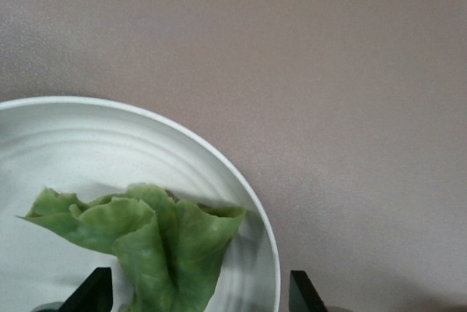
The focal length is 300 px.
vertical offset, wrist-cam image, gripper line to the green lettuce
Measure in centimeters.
3.0 centimeters up
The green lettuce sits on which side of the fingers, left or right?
left
